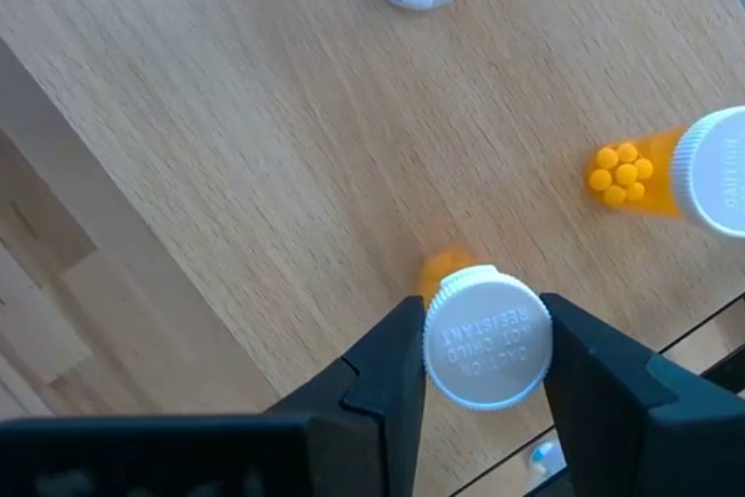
Query: Measuring horizontal pixel position from the image's left edge, is the orange-filled bottle near 714,172 farther from that edge than the white cap near 488,327?
1: no
2: yes
Result: 2
Query: In photo terms, if a rope tied to the orange-filled bottle near 714,172 is pulled leftwards, does the orange-filled bottle near 714,172 move away from the centre or toward the centre?
1: toward the centre
2: away from the centre
Result: 1
